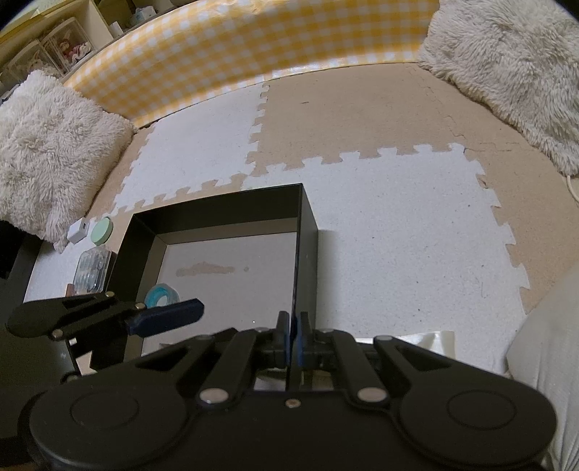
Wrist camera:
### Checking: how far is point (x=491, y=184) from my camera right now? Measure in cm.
24.2 centimeters

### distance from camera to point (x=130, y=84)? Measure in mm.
433 millimeters

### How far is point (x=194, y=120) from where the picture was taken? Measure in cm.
47.9 centimeters

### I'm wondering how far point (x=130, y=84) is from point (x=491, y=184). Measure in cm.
69.5 centimeters

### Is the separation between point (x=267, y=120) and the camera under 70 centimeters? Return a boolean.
true

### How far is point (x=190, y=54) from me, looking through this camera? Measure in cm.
39.5 centimeters

